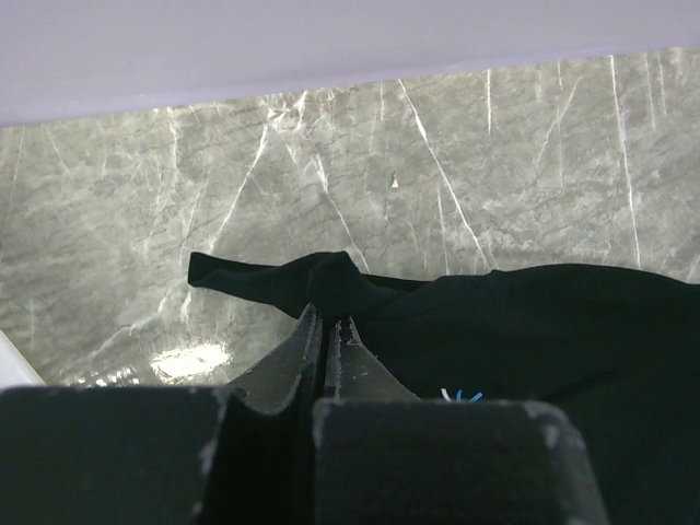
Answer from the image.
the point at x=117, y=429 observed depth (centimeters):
3
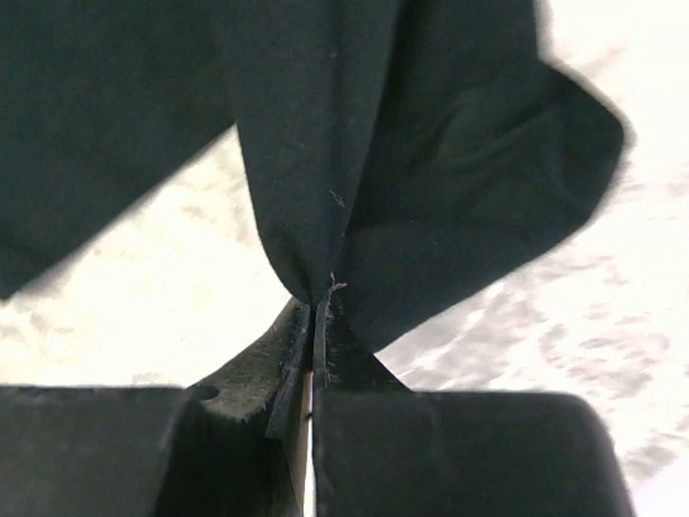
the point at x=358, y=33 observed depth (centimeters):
17
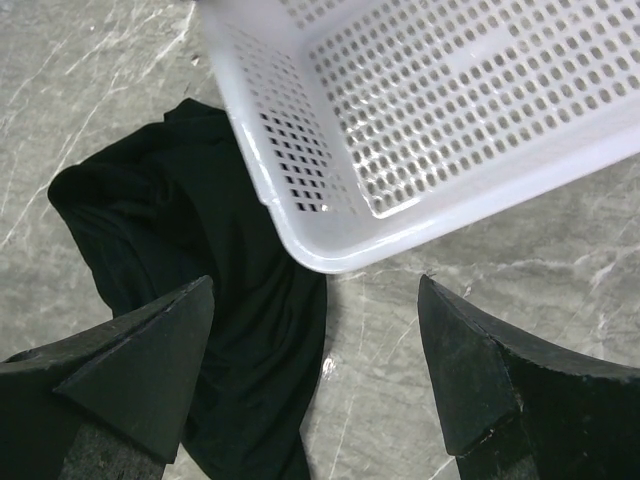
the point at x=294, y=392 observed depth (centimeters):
32
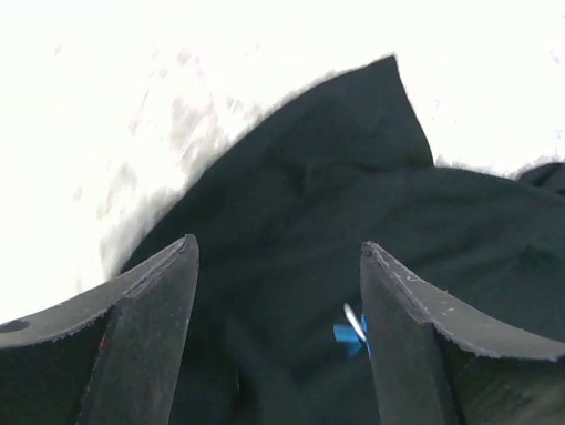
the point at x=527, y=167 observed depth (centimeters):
47
